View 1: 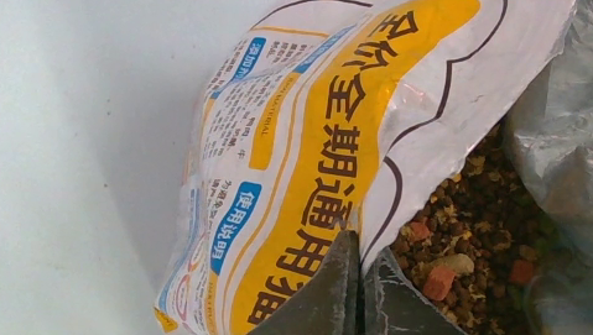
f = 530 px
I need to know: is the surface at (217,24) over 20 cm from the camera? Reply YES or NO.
YES
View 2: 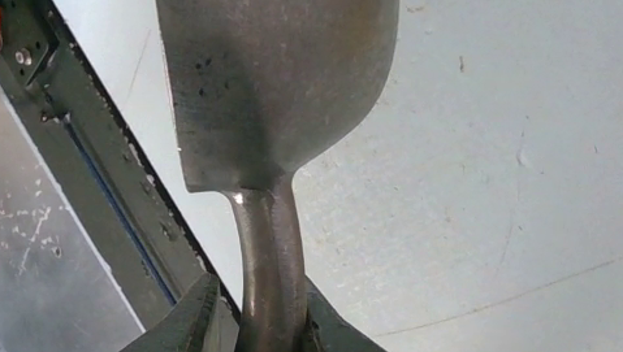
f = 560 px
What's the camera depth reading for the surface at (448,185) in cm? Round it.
31
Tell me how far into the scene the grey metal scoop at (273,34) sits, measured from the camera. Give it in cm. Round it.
8
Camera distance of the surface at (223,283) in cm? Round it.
43
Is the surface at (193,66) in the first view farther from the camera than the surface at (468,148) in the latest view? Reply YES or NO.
YES
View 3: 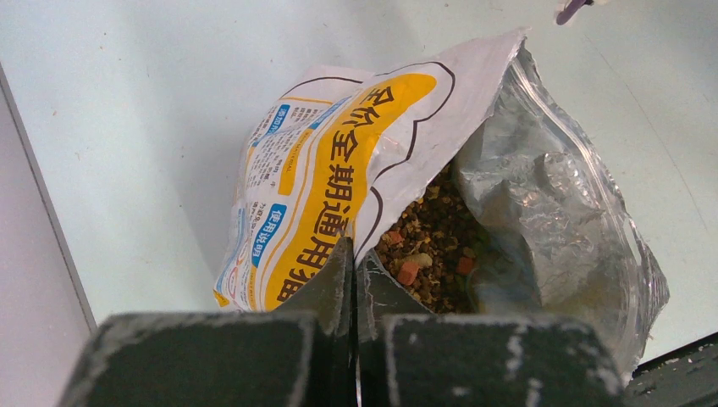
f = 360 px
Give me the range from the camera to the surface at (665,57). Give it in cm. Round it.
41
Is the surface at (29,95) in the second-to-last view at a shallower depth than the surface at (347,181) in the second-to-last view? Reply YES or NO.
NO
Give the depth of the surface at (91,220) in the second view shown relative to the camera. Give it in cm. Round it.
49
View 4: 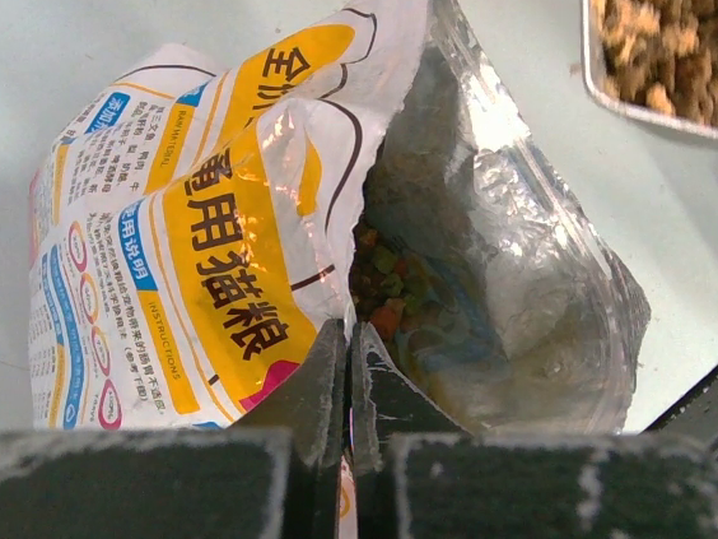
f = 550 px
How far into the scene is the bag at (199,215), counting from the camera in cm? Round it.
16
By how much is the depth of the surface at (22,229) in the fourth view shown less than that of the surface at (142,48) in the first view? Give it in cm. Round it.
8
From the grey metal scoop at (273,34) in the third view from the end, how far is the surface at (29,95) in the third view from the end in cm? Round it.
47
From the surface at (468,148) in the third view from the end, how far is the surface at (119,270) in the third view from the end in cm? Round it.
34
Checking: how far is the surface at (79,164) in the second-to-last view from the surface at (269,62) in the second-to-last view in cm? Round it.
26
